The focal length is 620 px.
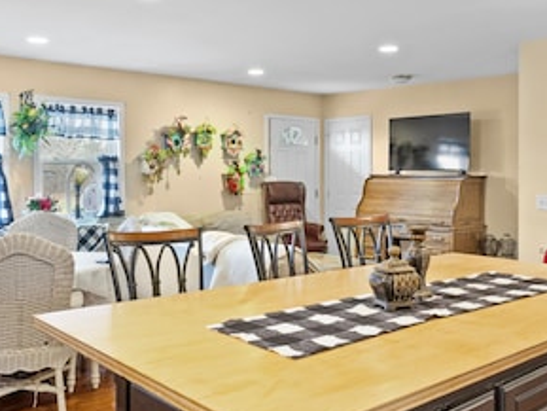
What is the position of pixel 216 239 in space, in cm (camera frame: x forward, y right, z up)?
(457, -43, -26)

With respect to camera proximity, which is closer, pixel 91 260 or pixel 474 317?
pixel 474 317

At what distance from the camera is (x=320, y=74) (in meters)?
6.79

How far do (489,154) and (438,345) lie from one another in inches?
233

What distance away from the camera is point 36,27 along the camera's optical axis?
454 centimetres

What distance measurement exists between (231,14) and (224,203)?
3326 mm

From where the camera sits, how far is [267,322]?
1671 mm

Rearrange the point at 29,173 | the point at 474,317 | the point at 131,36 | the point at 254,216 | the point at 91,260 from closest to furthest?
1. the point at 474,317
2. the point at 91,260
3. the point at 131,36
4. the point at 29,173
5. the point at 254,216

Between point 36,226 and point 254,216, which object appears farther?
point 254,216

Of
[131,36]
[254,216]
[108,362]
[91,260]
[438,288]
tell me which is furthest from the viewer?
[254,216]

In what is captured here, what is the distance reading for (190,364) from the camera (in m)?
1.29

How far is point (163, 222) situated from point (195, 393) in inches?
178

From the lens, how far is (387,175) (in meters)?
7.37

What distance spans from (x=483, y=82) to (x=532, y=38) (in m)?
2.06

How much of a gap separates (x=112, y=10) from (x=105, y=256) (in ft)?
5.47

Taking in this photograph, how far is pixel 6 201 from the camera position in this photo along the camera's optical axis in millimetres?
5500

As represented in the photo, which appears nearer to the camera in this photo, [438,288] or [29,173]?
[438,288]

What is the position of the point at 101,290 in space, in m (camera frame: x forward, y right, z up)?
(3.73, -1.05, -0.52)

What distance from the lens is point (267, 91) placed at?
7.77 metres

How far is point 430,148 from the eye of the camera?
705cm

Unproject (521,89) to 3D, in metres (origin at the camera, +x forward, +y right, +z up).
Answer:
(5.08, 2.01, 0.94)

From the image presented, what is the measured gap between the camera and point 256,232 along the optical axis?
8.70ft

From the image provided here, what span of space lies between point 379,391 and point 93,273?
286 cm
